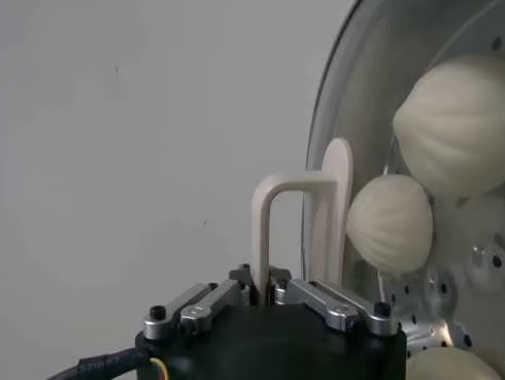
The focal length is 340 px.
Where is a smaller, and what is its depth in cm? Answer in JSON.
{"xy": [389, 223], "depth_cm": 24.6}
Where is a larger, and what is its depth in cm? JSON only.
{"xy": [466, 124], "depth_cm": 16.4}
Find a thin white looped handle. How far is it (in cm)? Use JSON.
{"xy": [292, 226], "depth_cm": 55.4}
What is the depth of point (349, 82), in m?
0.256
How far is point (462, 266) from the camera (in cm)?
21.6
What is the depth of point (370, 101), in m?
0.266
